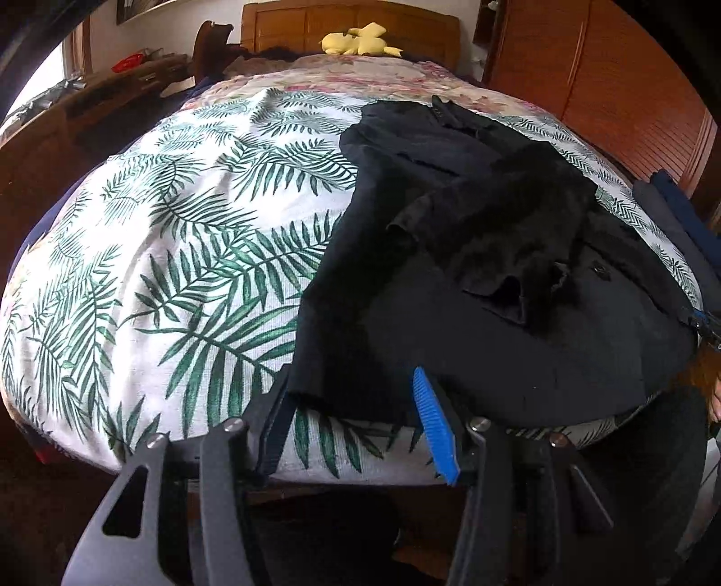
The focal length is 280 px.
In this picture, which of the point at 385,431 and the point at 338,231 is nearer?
the point at 385,431

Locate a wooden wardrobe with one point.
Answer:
(608,76)

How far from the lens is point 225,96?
0.594 metres

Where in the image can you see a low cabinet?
(99, 104)

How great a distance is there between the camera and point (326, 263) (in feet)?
0.487

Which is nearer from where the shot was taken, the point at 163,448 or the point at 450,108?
the point at 163,448

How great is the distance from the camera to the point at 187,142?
1.057 feet

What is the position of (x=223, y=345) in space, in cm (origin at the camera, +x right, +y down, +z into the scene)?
(-7.0, 2.4, 13.2)

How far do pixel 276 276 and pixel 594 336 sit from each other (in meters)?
0.231

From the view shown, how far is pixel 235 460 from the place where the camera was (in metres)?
0.058

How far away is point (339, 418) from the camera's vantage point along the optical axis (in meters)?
0.119

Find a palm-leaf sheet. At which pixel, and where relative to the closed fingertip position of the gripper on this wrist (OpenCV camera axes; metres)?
(180, 252), offset (-0.131, -0.070, 0.041)

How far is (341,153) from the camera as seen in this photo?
0.299 m

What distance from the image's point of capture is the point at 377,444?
4.54 inches

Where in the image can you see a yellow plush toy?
(358,40)

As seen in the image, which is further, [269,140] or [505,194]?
[269,140]

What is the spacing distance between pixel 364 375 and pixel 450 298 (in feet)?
0.225

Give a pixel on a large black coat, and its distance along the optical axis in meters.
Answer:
(473, 280), 0.160 meters

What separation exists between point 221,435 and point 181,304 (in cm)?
11.0

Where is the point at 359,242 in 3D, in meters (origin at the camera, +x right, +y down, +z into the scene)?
(0.001, -0.033, 0.159)

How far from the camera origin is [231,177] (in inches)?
9.71

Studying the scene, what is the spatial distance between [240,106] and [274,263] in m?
0.565
